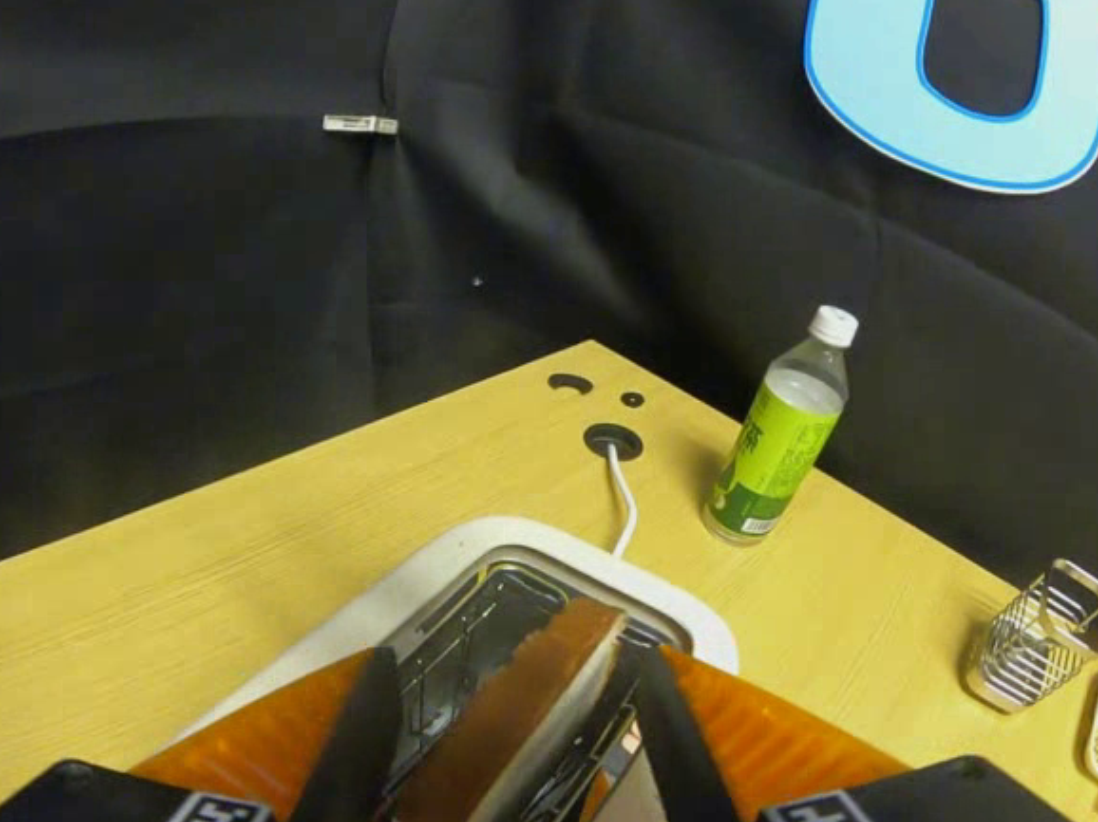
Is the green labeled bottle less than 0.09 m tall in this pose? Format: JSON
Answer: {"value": false}
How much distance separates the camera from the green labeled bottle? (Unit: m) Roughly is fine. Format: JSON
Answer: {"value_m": 0.38}
